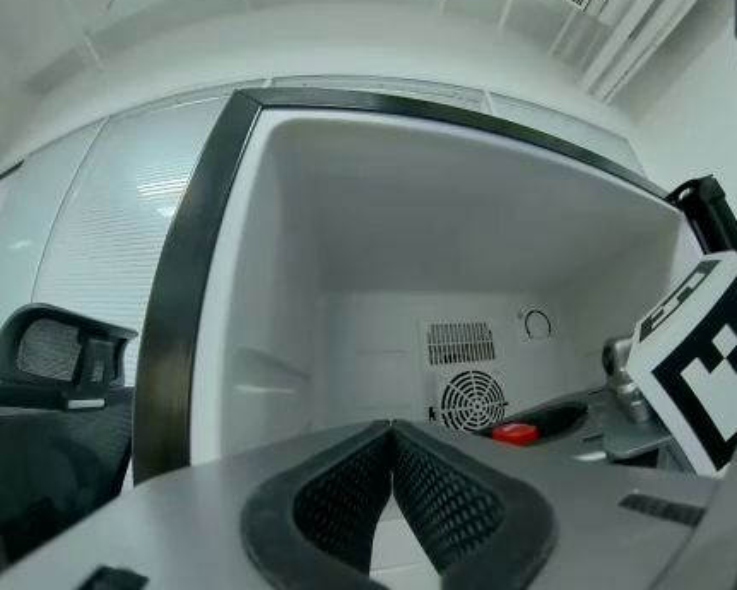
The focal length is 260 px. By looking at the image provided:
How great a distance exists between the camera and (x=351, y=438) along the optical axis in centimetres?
8.9

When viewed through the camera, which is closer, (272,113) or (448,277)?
(272,113)

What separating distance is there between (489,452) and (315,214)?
0.157 metres

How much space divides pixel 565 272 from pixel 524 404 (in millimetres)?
169

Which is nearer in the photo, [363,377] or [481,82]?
[363,377]

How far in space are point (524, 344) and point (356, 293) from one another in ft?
0.742

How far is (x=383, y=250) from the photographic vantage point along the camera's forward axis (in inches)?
8.38

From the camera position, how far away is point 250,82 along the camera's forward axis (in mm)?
1021

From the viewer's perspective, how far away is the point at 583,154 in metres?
0.134

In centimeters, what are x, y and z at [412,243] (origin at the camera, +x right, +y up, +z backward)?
(3.6, 4.2, -20.4)

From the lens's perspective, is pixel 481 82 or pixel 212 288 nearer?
pixel 212 288

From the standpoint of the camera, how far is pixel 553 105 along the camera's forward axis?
105.3 centimetres

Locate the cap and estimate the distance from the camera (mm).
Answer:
(515,433), 142 mm

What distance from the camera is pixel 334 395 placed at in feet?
0.862

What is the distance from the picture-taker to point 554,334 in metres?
0.310

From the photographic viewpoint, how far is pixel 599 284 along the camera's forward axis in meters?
0.255

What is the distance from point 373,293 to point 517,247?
161 millimetres

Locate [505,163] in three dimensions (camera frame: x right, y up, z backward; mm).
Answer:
(79, 78, -129)
